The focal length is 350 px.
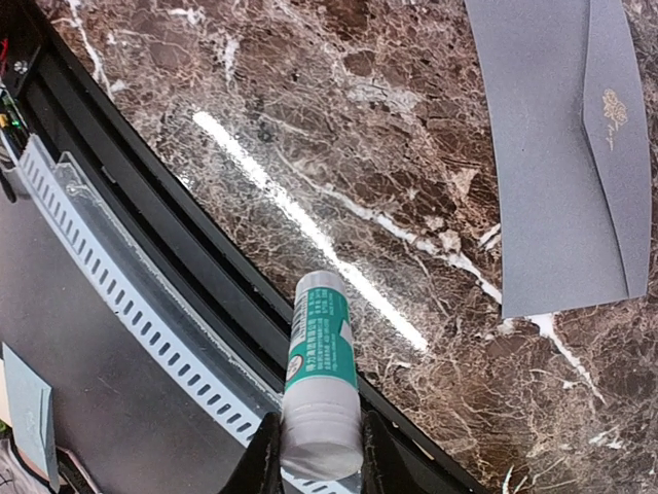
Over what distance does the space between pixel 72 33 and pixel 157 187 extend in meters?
0.17

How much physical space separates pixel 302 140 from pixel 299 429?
0.15 metres

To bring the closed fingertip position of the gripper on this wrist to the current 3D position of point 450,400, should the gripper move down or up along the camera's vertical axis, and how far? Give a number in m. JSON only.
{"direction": "down", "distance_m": 0.050}

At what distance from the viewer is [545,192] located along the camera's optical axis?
6.50 inches

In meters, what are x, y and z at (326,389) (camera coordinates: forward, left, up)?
(0.094, -0.002, -0.040)

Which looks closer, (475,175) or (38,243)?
(475,175)

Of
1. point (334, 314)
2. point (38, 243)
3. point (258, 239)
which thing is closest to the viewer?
point (334, 314)

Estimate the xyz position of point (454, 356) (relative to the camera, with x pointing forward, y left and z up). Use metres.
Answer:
(0.202, -0.084, -0.068)

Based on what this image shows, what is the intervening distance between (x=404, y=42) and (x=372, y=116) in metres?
0.05

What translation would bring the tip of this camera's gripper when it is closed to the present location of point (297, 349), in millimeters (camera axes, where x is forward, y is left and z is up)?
(20, 8, 18)

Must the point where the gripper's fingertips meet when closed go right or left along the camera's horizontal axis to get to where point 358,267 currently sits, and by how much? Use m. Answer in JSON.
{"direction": "right", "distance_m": 0.022}

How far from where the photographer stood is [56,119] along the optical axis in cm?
22.4

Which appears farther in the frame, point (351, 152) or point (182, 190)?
point (182, 190)

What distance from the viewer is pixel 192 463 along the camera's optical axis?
280 millimetres

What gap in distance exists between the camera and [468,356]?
7.87 inches

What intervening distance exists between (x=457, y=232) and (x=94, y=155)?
262mm

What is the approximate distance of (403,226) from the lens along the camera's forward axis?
190mm

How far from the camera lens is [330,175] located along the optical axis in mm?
192

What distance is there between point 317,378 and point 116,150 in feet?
0.71

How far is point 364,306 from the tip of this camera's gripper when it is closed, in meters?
0.12

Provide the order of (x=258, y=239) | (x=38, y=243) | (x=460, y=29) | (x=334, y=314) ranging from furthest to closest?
(x=38, y=243), (x=258, y=239), (x=460, y=29), (x=334, y=314)

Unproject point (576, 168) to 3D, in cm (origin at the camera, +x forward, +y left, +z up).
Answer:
(15.7, -14.3, 4.4)

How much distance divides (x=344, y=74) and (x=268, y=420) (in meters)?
0.17

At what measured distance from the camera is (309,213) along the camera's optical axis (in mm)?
200

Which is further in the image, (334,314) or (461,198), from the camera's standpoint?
(461,198)

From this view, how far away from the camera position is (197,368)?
0.803 ft

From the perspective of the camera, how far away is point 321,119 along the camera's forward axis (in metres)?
0.19
